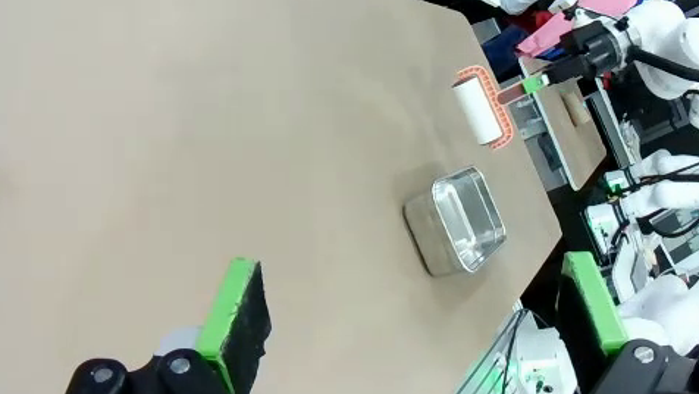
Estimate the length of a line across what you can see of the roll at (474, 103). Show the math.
Real size: about 10.0 cm
Opposite edges: (464, 82), (492, 140)
Size in pixels = sqrt((492 - 464)^2 + (140 - 82)^2) = 64 px
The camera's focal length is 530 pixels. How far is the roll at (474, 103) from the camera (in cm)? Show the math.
Depth = focal length * real size / size in pixels = 530 * 10.0 / 64 = 82.8 cm
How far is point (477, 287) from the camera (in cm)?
76.3
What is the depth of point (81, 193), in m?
0.329
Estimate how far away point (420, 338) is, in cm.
58.9
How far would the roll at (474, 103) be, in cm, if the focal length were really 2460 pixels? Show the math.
Depth = focal length * real size / size in pixels = 2460 * 10.0 / 64 = 384.4 cm
